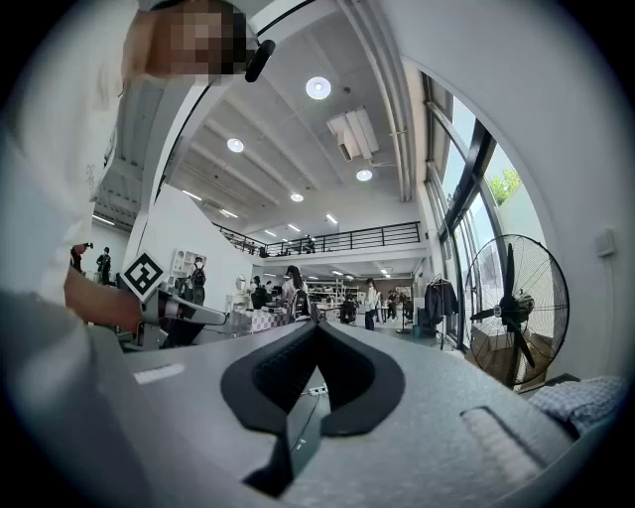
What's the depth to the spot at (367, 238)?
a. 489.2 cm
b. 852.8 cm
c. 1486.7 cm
a.
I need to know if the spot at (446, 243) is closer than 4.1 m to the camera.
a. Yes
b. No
a.
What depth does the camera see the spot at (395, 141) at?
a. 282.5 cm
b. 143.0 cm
a.
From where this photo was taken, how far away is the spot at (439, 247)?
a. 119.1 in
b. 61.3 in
a.
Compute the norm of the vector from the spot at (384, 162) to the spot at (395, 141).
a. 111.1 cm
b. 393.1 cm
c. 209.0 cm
a.
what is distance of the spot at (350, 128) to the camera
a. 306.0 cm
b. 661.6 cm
a.
